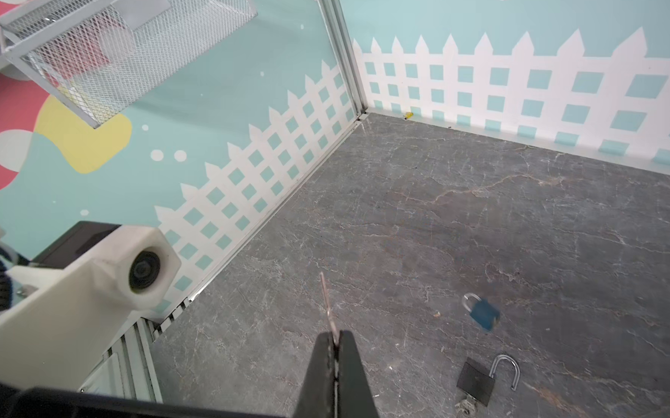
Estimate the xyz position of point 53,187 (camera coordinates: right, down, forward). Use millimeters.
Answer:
(-429, -31, 389)

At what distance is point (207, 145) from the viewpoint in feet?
1.694

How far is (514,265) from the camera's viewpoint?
1.145 ft

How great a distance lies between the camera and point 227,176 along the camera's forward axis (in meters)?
0.568

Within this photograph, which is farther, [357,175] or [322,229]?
[357,175]

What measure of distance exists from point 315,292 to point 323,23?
563 mm

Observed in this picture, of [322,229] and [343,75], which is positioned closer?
[322,229]

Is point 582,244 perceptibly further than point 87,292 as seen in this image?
Yes

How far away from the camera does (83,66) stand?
0.877 ft

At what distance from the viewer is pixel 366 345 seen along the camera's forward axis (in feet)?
1.178

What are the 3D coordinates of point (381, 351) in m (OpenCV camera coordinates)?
(0.063, 0.182, 0.348)

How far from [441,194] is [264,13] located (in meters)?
0.475

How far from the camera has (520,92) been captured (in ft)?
1.452

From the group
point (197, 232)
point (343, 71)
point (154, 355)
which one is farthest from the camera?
point (343, 71)

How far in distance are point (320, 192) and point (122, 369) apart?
49.5cm

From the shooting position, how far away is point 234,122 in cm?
53.6

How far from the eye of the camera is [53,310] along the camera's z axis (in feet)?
0.327

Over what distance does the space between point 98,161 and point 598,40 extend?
75.4 centimetres

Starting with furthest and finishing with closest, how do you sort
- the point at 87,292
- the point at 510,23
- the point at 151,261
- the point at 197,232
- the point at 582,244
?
the point at 197,232, the point at 510,23, the point at 582,244, the point at 151,261, the point at 87,292

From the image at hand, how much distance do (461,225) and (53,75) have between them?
0.534 m

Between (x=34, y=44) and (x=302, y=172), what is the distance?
51.2cm

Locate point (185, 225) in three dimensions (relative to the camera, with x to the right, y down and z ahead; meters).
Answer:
(-0.318, 0.032, 0.544)

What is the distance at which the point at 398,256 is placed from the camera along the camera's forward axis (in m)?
0.418
